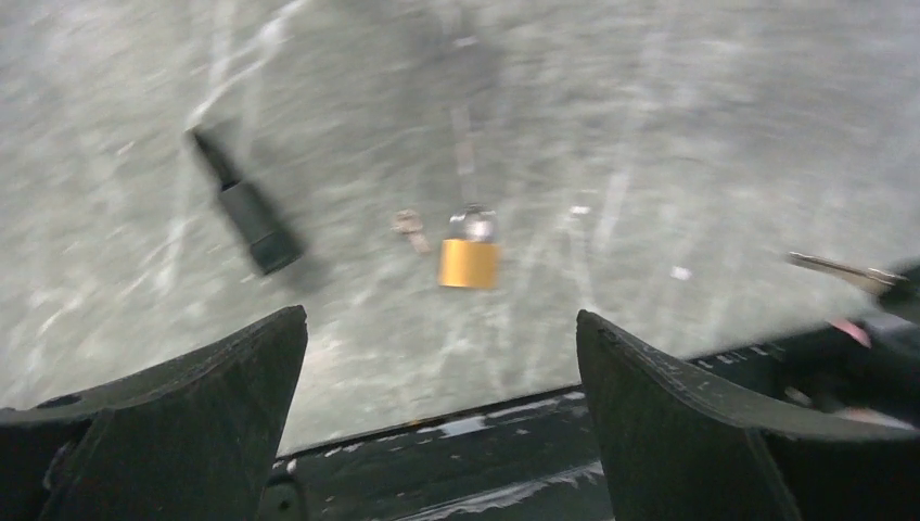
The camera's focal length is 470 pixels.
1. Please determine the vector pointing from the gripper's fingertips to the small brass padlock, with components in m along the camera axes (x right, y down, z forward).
[0.012, -0.027, 0.166]
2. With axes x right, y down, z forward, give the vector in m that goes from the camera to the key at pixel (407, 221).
[-0.034, -0.028, 0.314]
